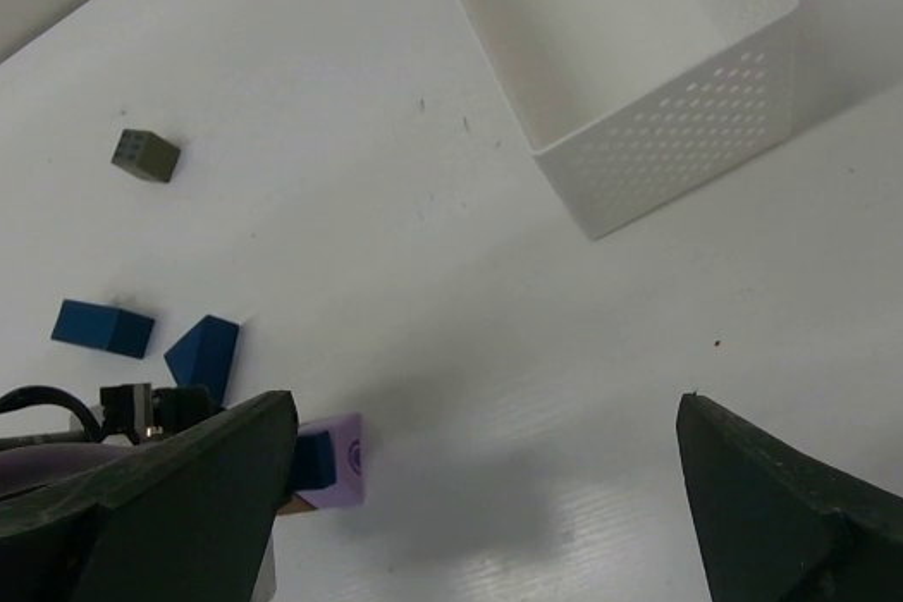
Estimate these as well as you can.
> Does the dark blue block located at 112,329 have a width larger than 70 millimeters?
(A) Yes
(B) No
B
